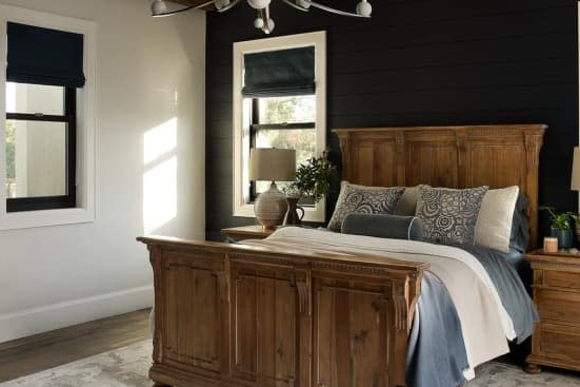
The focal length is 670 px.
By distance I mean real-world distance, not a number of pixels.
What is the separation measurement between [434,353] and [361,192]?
2.10 m

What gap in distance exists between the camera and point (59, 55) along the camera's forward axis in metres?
5.35

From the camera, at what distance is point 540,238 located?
4.78 m

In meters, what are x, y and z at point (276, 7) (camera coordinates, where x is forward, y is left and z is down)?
(6.21, 0.13, -1.71)

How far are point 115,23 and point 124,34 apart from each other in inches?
4.9

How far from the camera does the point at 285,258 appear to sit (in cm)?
333

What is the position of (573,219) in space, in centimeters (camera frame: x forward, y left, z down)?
(458, -193, 18)

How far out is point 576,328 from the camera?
4.13m

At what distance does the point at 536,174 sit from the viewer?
15.4 feet

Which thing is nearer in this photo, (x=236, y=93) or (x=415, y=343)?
(x=415, y=343)

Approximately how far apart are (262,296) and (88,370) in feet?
4.98

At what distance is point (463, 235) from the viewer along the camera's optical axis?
4.38 metres

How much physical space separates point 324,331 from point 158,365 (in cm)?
118

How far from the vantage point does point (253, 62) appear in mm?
6353

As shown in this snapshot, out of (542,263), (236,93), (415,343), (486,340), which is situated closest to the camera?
(415,343)

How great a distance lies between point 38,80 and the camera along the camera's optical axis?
5.21 meters

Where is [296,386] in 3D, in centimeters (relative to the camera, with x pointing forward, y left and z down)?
(332, -3, 95)

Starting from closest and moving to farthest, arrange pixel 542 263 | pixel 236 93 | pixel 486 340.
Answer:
pixel 486 340 → pixel 542 263 → pixel 236 93

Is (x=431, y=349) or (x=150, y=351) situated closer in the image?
(x=431, y=349)

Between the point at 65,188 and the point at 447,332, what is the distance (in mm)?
3612

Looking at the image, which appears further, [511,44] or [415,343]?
[511,44]

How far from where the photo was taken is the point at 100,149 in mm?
5703

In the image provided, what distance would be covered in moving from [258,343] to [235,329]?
158 mm
